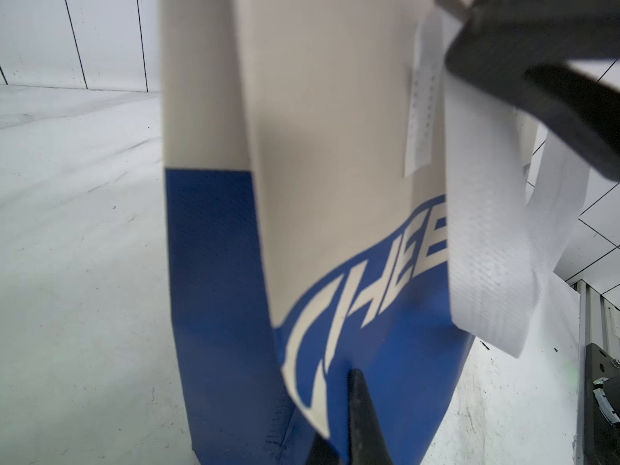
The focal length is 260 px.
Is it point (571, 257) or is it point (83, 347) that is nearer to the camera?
point (83, 347)

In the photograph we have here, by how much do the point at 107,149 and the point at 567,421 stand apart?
0.598m

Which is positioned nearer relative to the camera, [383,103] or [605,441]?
[383,103]

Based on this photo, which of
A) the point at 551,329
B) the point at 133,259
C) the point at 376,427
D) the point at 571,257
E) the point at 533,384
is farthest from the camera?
the point at 571,257

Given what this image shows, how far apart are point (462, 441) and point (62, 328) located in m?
0.327

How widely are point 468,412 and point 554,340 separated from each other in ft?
0.747

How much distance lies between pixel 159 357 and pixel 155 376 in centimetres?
1.3

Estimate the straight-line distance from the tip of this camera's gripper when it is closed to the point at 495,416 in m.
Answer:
0.260

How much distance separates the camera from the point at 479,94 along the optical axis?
0.059 m

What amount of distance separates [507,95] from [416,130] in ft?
0.073

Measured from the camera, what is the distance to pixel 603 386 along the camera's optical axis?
28.6cm

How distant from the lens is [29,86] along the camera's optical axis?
356 millimetres

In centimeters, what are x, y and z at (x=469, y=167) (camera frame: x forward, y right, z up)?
(6.6, 4.3, 1.7)

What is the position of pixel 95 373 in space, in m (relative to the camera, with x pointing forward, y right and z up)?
(0.189, -0.139, -0.087)

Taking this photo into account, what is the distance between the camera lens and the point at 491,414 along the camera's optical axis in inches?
9.52

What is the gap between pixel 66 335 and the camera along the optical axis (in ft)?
0.652

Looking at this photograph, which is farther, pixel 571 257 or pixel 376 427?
pixel 571 257

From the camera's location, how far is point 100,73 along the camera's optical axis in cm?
42.9

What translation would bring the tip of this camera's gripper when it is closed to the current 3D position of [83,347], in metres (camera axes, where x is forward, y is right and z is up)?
(0.102, -0.164, -0.022)

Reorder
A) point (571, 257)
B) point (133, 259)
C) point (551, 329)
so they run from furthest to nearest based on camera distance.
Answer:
point (571, 257) → point (551, 329) → point (133, 259)

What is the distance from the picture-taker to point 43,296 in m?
0.211

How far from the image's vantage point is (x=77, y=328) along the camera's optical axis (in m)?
0.203

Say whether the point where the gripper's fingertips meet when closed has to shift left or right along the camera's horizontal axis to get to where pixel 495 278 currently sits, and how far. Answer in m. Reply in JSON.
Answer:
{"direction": "right", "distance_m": 0.049}

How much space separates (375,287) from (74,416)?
0.655 feet

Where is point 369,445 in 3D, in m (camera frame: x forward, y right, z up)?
(0.061, 0.015, -0.048)

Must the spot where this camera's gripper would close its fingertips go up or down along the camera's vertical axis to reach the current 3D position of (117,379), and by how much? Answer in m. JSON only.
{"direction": "down", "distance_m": 0.041}

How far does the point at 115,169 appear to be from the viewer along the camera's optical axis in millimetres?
311
